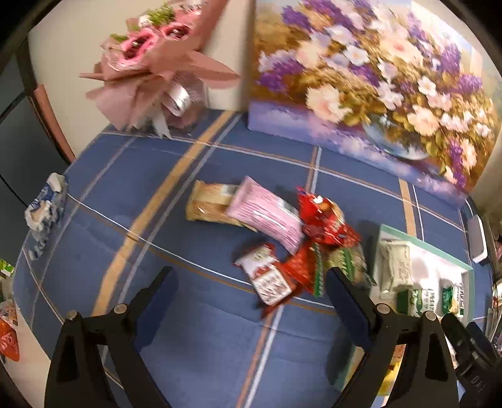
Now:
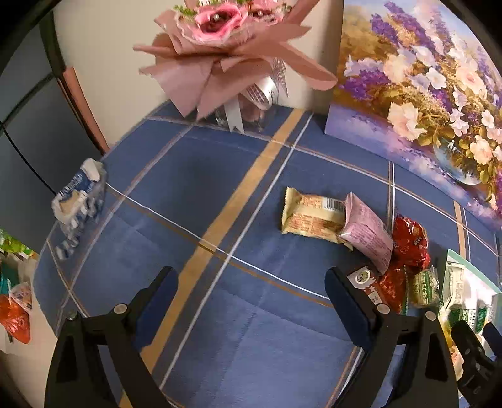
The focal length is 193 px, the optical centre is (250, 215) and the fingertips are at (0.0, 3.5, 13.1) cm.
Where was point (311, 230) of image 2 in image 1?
[212, 215]
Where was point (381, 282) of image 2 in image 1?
[290, 262]
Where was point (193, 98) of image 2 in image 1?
[125, 114]
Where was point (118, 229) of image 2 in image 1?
[74, 230]
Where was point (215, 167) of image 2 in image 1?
[145, 171]
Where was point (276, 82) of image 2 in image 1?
[190, 90]
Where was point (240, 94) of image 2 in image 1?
[163, 106]
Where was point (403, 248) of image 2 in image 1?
[310, 225]
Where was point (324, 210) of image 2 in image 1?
[222, 195]
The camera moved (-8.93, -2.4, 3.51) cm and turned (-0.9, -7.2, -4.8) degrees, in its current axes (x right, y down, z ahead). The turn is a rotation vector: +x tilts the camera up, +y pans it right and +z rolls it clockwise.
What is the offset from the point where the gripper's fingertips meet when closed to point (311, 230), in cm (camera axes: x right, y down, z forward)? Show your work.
Same point in image 1: (212, 215)
Lens distortion: small
With the camera's turn undone = (212, 215) rotated by (0.9, 7.2, 4.8) degrees = (237, 210)
Shift in x = 237 - 311 = -74 px
Pixels from centre = 237 - 250 = -13 px
Depth = (focal length * move right - pixels from centre * move ahead) / shift = (193 * (-8.93) - (-13) * 3.51) / (-74) = (-1723.49 - (-45.63)) / (-74) = -1677.86 / (-74) = 22.7 cm
Right of the camera ~ 7.4 cm
Down from the camera ~ 1.7 cm
Offset = (right, down, depth) - fingertips = (7.4, 1.7, 22.7) - (0.0, 3.5, 13.1) = (7.4, -1.8, 9.6) cm
Is that point where the fingertips would close? no
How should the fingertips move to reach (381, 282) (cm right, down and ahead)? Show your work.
Same point in image 1: (290, 262)
Lens distortion: too large to triangulate
Depth ~ 18.4 cm
Right of the camera ~ 16.0 cm
Down from the camera ~ 8.1 cm
Offset = (right, down, depth) - fingertips = (16.0, 8.1, 18.4) - (0.0, 3.5, 13.1) = (16.0, 4.6, 5.3) cm
Is that point where the fingertips would close? no
